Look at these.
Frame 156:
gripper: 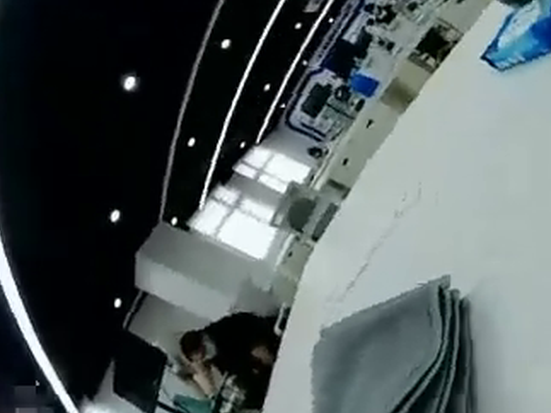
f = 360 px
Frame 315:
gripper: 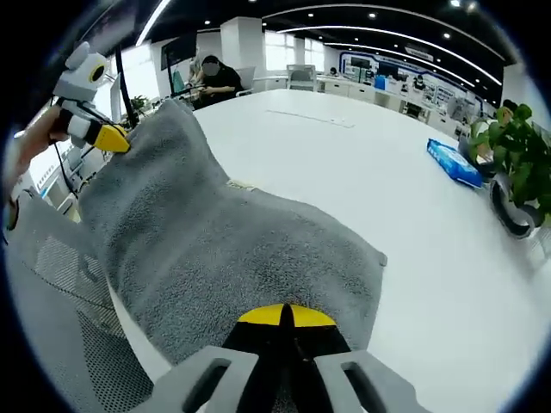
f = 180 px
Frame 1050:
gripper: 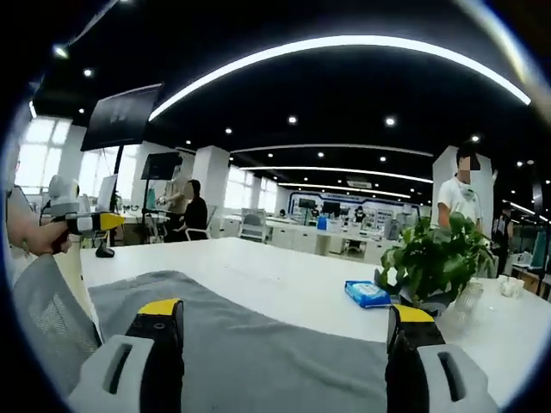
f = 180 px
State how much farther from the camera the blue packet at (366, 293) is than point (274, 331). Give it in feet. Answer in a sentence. The blue packet at (366, 293) is farther by 0.5ft.
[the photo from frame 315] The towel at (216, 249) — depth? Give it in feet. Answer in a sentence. I'd say 0.5ft.
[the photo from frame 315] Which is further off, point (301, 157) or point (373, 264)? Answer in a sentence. I think point (301, 157).
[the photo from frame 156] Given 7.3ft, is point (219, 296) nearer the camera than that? no
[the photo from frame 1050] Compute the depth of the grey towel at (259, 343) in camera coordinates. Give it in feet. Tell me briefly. 0.9ft, roughly.
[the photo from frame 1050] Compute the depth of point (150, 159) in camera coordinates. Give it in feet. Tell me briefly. Looks like 5.4ft.
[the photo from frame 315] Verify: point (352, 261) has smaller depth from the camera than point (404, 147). yes
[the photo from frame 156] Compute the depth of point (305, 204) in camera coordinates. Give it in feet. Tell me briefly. 9.8ft.
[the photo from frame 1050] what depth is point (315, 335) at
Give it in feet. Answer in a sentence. Point (315, 335) sits about 1.1ft away.
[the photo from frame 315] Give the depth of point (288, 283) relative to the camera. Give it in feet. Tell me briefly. Somewhere near 0.4ft.
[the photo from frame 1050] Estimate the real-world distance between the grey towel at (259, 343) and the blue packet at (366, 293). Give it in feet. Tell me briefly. Approximately 1.2ft.
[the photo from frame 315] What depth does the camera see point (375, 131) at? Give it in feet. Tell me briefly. 1.3ft from the camera.
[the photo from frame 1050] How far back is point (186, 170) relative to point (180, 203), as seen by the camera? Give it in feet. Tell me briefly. Looks like 6.8ft.
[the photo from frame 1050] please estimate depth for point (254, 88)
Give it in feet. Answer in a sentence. I'd estimate 7.6ft.
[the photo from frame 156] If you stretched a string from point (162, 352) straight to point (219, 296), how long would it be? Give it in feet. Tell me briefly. Estimated: 7.6ft.
